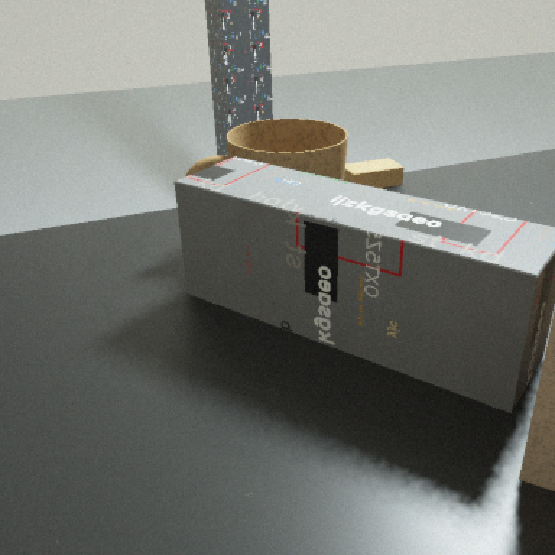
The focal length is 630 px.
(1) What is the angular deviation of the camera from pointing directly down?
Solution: ~61 deg
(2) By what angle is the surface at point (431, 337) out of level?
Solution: ~90 deg
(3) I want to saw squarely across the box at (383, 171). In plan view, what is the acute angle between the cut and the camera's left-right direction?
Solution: ~71 deg
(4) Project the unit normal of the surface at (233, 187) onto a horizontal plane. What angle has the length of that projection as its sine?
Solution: ~1 deg
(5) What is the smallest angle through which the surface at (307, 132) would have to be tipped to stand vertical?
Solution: ~3 deg
